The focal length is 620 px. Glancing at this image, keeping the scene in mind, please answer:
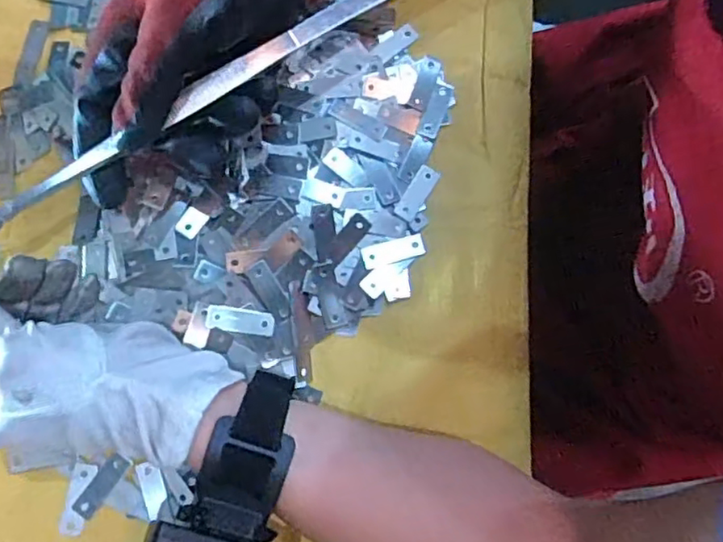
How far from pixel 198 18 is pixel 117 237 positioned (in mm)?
127

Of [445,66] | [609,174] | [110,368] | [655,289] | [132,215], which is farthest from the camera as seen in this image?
[609,174]

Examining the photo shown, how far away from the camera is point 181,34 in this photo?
266 millimetres

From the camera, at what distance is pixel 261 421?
269 mm

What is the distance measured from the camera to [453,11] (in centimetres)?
38.3

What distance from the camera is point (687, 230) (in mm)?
277

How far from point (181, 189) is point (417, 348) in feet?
0.513

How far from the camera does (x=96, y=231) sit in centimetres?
33.9

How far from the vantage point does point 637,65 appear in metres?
0.479

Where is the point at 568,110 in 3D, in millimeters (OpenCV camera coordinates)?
(164, -127, 491)

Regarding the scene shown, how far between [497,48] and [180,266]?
9.05 inches

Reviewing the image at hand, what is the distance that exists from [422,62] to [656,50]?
219mm

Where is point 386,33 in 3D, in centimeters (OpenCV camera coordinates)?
(1.5, -14.7, 37.9)

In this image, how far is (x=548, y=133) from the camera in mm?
493

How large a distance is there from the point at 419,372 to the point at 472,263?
0.223ft

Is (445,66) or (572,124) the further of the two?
(572,124)

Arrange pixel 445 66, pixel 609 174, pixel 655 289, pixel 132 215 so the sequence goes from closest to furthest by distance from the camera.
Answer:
pixel 655 289
pixel 132 215
pixel 445 66
pixel 609 174

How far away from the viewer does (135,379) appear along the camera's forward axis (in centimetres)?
25.7

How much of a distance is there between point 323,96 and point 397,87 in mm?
44

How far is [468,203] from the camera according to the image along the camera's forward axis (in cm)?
35.2

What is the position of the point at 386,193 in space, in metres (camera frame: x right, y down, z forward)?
(0.014, -0.044, 0.353)

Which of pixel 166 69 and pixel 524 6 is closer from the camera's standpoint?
pixel 166 69

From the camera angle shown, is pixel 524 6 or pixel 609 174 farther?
pixel 609 174
